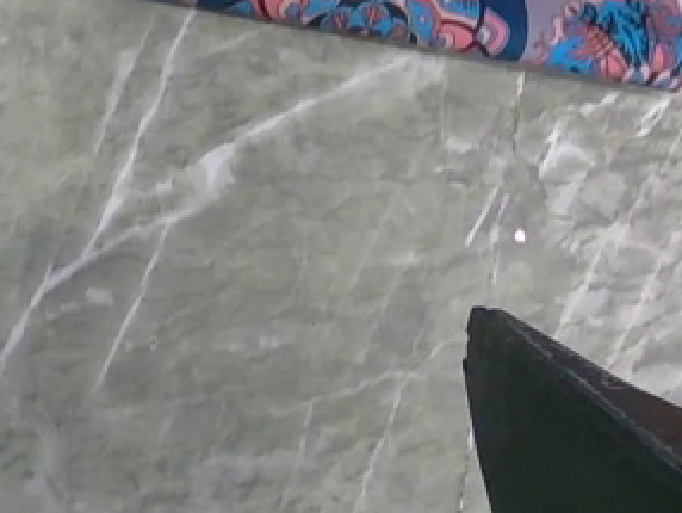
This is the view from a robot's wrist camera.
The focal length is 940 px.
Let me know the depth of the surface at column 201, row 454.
approx. 30.8 centimeters
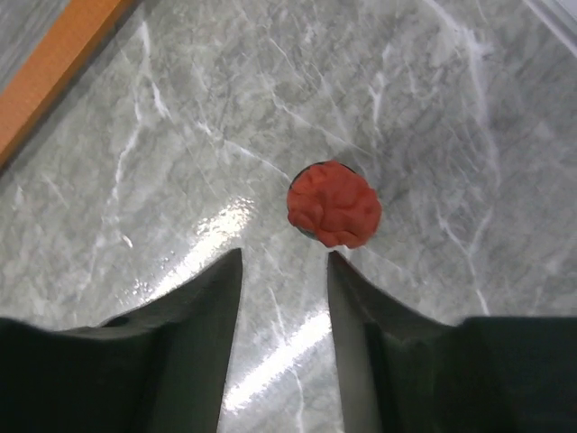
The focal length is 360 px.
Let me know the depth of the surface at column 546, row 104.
approx. 18.6 centimeters
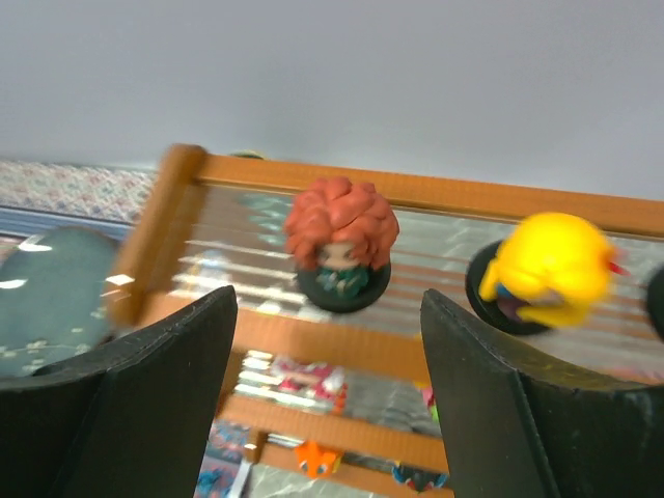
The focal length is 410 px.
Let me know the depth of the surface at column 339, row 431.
approx. 29.4 centimeters
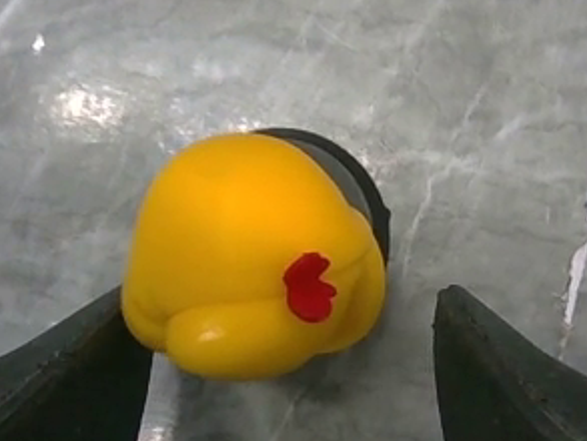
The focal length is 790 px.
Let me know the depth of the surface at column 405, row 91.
approx. 16.5 centimeters
